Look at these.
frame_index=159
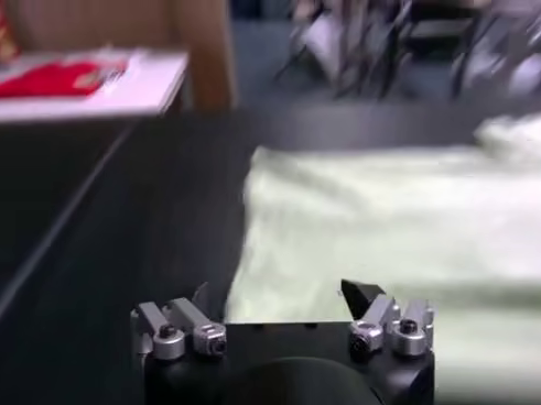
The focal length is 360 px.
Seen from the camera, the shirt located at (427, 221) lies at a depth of 39.0 cm.
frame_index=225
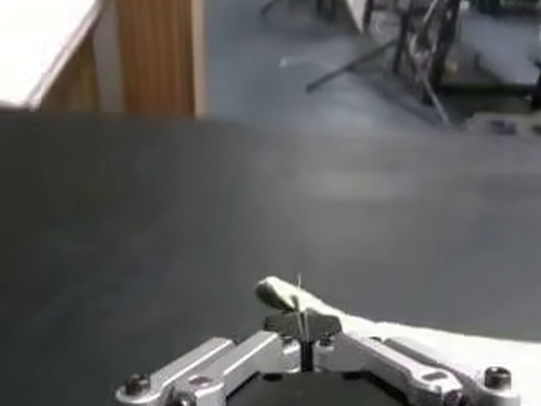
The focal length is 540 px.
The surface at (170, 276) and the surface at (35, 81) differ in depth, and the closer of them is the surface at (170, 276).
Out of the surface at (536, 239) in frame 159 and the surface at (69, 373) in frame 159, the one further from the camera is the surface at (536, 239) in frame 159.
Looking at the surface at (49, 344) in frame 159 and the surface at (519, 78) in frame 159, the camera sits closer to the surface at (49, 344) in frame 159.
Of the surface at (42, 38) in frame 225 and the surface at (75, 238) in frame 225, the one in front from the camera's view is the surface at (75, 238) in frame 225.
